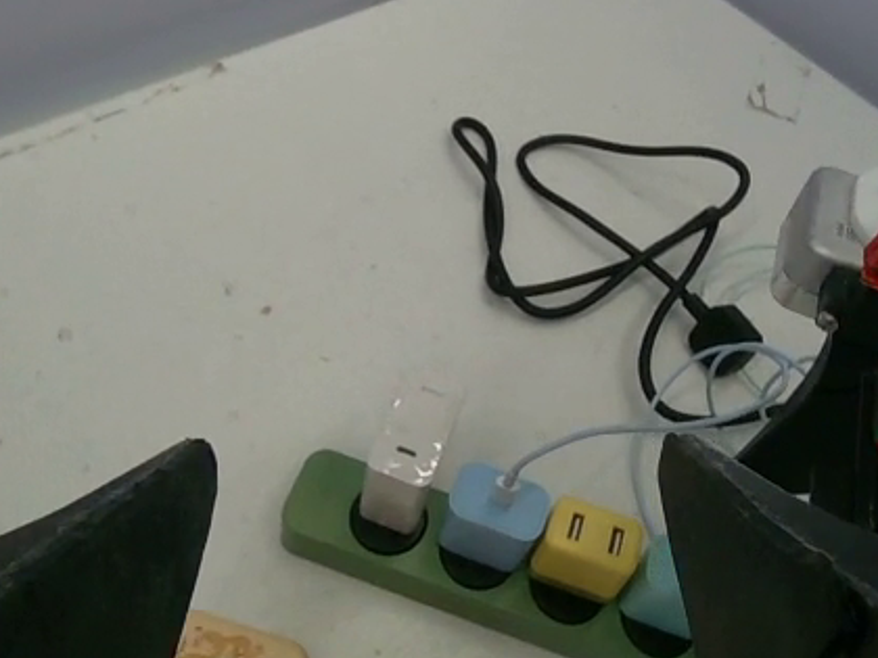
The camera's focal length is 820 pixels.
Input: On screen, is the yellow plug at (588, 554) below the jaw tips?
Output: Yes.
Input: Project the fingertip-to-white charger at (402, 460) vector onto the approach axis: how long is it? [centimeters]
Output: About 10.1cm along the axis.
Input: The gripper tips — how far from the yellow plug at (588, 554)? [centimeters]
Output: Roughly 21.2cm.
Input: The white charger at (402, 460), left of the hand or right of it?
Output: Left for the white charger at (402, 460).
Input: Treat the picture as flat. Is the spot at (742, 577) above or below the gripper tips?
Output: In the picture, the spot at (742, 577) is below the gripper tips.
